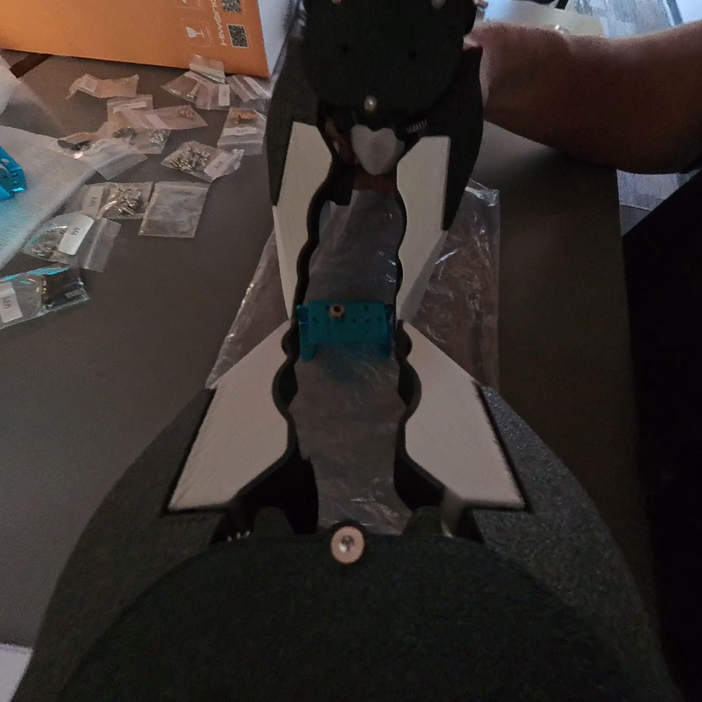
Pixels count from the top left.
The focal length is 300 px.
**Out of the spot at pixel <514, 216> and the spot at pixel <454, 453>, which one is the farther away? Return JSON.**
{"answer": "spot at pixel <514, 216>"}

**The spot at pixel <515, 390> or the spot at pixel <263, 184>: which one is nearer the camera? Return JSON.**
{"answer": "spot at pixel <515, 390>"}

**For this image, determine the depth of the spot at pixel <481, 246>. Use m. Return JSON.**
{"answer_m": 0.236}

